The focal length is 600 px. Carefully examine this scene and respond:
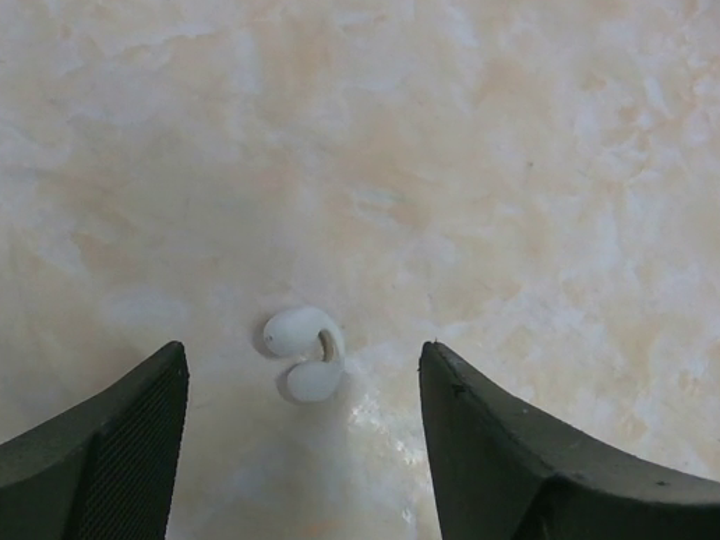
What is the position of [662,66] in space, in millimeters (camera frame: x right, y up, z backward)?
(119, 81, -252)

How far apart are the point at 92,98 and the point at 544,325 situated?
0.164 meters

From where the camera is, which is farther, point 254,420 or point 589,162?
point 589,162

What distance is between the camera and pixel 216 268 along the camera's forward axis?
0.180m

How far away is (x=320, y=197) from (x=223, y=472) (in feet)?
0.293

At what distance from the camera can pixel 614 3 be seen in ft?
0.829

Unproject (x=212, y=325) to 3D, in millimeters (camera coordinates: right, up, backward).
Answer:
(-44, -17, -176)

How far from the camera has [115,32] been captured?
0.613 ft

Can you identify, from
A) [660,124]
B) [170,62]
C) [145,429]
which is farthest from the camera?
[660,124]

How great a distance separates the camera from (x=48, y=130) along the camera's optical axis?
0.174 m

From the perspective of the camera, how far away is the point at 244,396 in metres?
0.174

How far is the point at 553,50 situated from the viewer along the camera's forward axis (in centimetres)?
23.8

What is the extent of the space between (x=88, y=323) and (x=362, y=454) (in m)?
0.089

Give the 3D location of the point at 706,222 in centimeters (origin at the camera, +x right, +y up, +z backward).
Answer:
(13.1, 1.8, -24.1)

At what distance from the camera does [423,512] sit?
18.3 centimetres

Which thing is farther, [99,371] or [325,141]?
[325,141]

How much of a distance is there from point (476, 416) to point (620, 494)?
0.041 m

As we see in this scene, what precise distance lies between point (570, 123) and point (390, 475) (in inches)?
5.67

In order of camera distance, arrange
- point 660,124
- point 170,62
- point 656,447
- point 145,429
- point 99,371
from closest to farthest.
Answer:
point 145,429 < point 99,371 < point 170,62 < point 656,447 < point 660,124

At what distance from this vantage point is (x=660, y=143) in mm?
243

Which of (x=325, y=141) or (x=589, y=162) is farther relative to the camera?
(x=589, y=162)

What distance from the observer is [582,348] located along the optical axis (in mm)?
212
